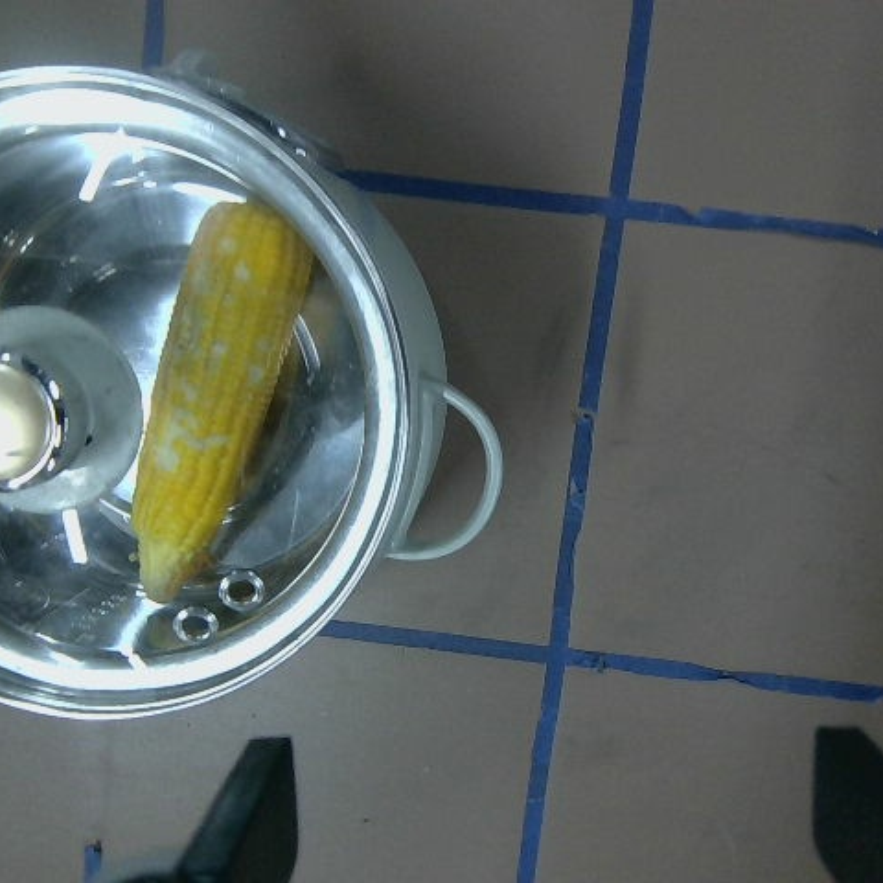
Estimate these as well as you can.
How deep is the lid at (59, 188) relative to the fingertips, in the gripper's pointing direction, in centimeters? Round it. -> 21 cm
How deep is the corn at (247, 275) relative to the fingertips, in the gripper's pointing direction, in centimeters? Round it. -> 20 cm
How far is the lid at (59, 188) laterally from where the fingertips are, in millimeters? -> 193 mm to the left
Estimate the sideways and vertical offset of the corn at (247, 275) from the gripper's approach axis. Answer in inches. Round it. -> 4 in to the left, then 4 in up
